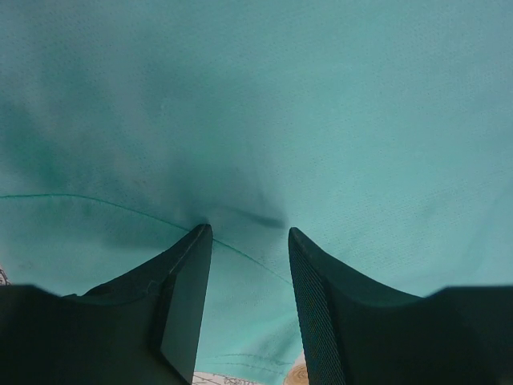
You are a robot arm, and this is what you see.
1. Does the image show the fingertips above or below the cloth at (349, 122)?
below
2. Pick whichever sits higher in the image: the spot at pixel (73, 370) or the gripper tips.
the gripper tips
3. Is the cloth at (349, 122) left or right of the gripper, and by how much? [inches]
right 1.7
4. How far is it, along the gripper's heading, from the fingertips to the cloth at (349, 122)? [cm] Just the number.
2.6
